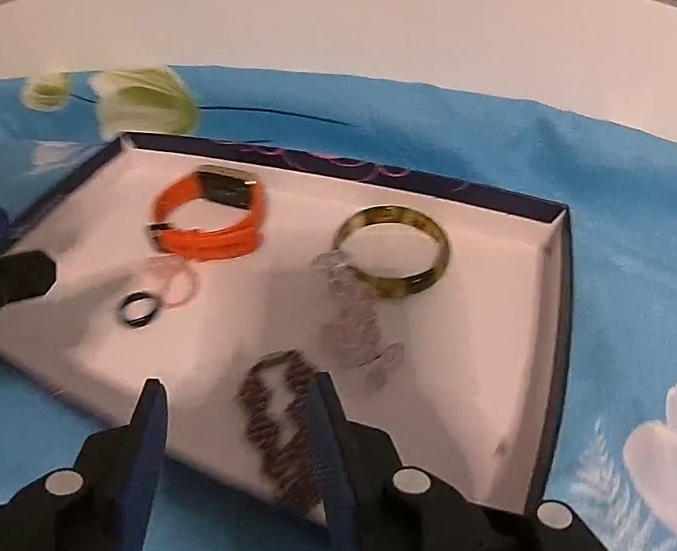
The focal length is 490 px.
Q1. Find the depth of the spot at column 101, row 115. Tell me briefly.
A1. The spot at column 101, row 115 appears at a camera distance of 40.4 centimeters.

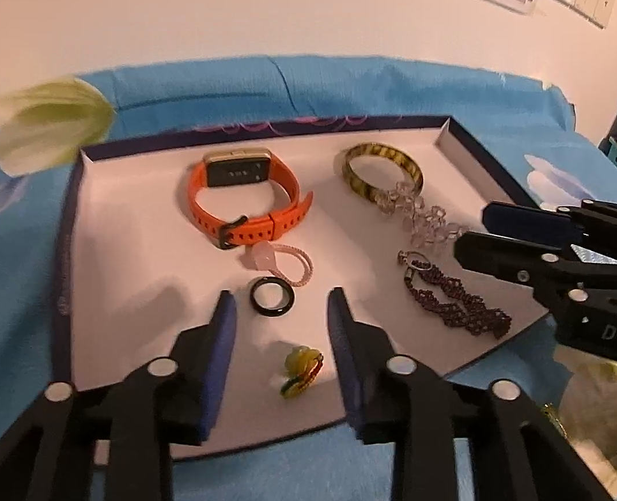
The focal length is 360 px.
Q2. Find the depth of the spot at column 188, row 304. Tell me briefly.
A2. The spot at column 188, row 304 appears at a camera distance of 16.6 centimeters.

